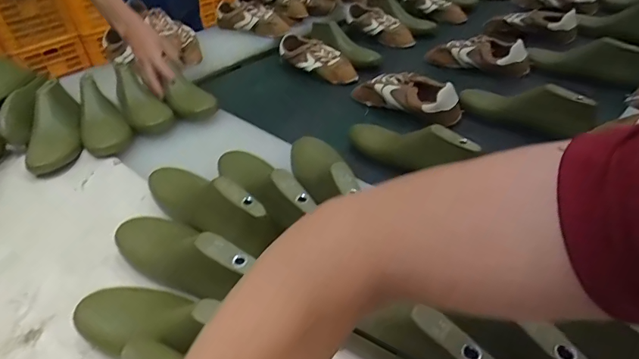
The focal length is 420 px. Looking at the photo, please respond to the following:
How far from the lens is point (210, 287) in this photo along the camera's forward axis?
46.0 cm

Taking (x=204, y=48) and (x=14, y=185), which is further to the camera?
(x=204, y=48)

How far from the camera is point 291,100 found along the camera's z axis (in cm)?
102.4

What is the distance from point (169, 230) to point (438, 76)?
0.93 metres

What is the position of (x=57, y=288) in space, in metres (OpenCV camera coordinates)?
(-0.326, 0.136, 0.527)

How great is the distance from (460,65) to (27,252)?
1016mm

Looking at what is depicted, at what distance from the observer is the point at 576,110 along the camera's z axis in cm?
78.4

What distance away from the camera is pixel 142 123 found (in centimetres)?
80.4

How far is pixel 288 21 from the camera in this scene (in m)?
1.28

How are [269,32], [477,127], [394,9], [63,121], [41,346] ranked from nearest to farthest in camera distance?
[41,346] < [63,121] < [477,127] < [269,32] < [394,9]

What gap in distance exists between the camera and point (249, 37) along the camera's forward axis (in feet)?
4.20

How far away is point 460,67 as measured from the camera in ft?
3.67

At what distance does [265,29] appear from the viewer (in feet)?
4.11

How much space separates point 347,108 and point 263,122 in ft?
0.68

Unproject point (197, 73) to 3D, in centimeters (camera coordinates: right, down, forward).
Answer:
(-32.8, -28.5, 114.5)

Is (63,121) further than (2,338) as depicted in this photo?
Yes

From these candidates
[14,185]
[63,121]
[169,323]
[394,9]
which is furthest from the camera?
[394,9]

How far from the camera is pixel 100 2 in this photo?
0.91 m

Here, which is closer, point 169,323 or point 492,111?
point 169,323

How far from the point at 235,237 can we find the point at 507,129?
24.30 inches

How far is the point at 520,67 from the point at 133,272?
1003 mm

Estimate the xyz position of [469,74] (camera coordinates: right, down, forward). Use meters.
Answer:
(0.391, -0.273, 1.106)

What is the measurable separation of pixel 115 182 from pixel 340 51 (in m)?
0.69
